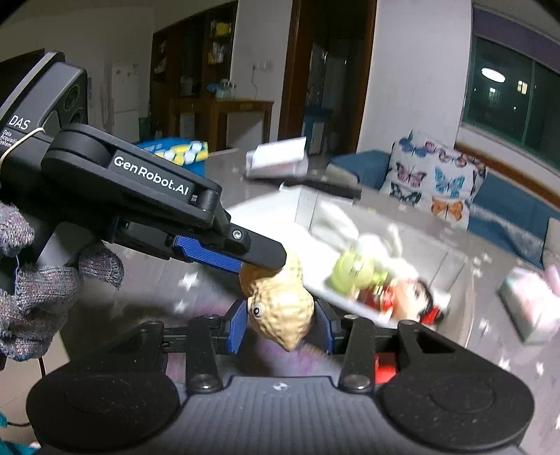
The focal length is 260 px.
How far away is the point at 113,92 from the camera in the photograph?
116.60 inches

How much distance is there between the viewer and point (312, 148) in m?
3.450

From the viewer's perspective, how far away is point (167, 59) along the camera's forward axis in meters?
3.105

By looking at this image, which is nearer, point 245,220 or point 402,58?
point 245,220

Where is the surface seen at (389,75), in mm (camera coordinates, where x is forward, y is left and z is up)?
(1598, -844, 1311)

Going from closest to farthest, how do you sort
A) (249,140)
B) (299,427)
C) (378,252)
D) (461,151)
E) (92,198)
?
(299,427), (92,198), (378,252), (461,151), (249,140)

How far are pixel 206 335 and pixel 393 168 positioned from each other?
1.726 meters

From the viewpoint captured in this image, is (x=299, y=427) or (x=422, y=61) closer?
(x=299, y=427)

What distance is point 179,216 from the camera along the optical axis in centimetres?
10.1

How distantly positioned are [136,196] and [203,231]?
41 millimetres

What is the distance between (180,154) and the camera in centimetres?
45.5

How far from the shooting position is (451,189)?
1309 mm

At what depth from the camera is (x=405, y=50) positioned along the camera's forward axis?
1.416 meters

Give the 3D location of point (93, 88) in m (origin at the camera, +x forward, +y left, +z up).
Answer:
(2.838, 3.067, 2.521)

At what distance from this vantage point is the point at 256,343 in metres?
0.235

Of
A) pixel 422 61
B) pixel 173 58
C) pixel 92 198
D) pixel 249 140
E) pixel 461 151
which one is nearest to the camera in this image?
pixel 92 198

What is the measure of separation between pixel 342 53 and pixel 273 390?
4.319 m

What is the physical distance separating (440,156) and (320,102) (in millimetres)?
2749

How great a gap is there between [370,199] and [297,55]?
2.279 metres

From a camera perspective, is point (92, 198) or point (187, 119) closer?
point (92, 198)

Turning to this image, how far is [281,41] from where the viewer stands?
202.3cm

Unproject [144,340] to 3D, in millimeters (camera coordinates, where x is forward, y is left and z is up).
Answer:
(71, 44, -31)

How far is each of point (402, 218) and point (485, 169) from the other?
1.346 meters
